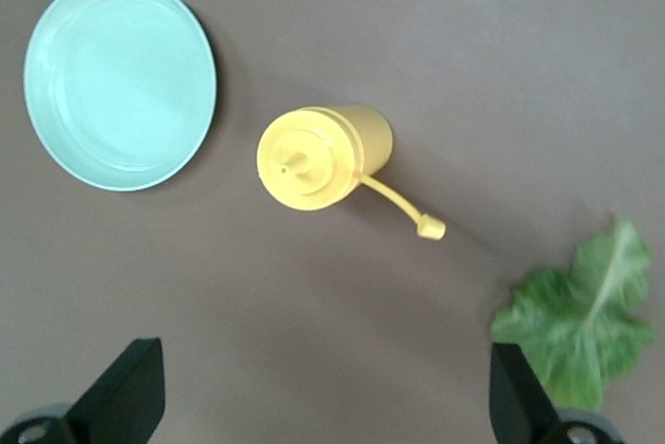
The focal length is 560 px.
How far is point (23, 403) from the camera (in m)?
0.595
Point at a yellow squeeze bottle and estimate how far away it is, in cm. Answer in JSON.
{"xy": [316, 151], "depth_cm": 32.6}
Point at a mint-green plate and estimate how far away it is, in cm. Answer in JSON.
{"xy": [118, 61], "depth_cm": 52.9}
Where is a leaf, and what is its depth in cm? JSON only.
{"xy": [572, 322], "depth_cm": 45.3}
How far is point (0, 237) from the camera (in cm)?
58.3
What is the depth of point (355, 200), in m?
0.500
